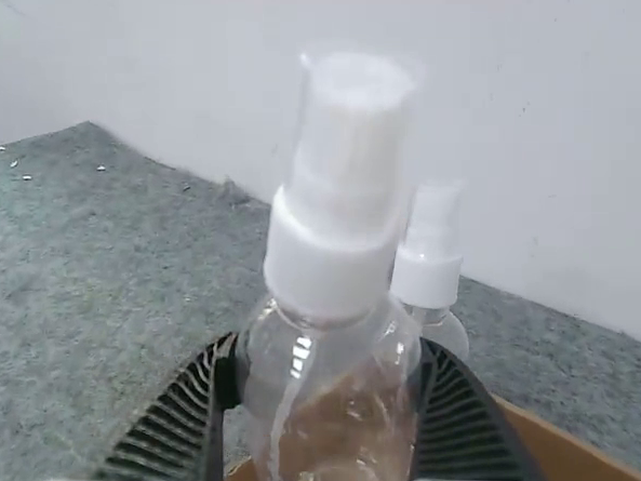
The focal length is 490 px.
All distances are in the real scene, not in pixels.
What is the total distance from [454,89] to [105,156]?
14.67 inches

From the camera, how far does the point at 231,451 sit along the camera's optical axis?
23.6cm

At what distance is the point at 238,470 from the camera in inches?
7.07

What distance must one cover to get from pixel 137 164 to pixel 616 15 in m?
0.431

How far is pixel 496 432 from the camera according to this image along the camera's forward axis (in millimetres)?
87

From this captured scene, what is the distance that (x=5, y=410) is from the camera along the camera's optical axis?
0.823 ft

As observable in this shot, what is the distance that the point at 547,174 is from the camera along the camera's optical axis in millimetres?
308

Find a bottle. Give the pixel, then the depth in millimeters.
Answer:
(335, 440), 105 millimeters

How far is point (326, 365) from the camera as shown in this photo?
99 mm

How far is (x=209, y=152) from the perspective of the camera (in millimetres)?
477

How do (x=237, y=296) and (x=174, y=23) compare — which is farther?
(x=174, y=23)

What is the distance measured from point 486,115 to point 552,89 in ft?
0.134

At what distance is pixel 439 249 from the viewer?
6.37 inches

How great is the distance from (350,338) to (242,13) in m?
0.357

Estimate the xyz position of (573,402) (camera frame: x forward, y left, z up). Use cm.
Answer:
(27.1, -14.2, -9.1)

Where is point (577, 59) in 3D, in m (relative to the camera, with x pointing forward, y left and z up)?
(0.274, -0.144, 0.101)

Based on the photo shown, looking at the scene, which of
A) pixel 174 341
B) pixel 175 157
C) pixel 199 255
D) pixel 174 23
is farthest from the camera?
pixel 175 157

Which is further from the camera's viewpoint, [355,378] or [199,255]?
[199,255]
